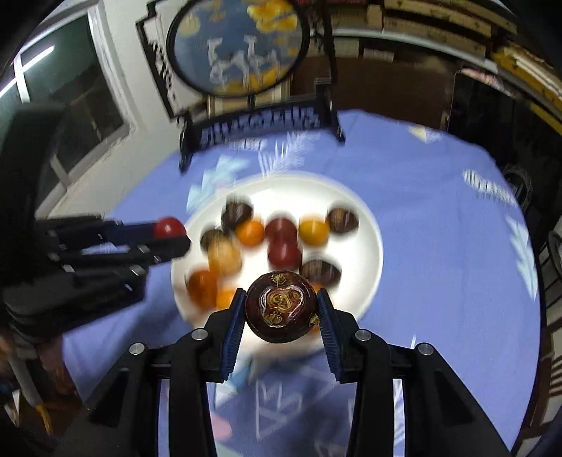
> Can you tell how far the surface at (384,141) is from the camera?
Its depth is about 418 mm.
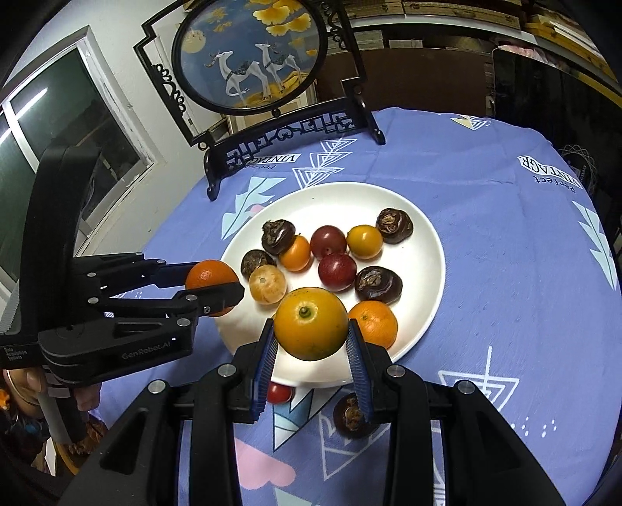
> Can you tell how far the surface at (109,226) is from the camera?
Its depth is about 896 mm.
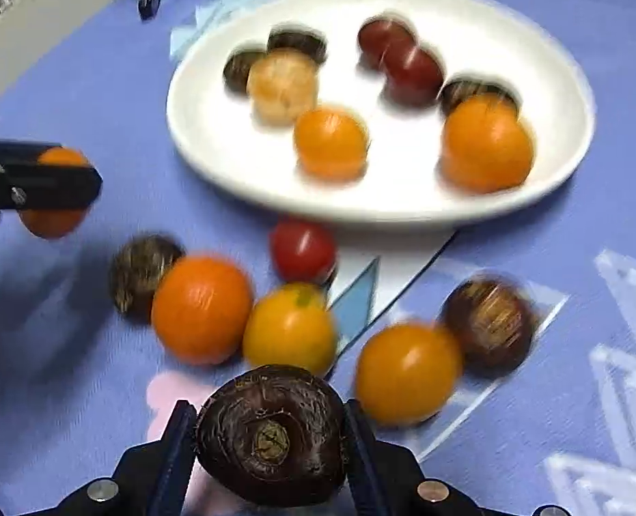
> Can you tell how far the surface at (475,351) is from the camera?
Its depth is about 145 mm.
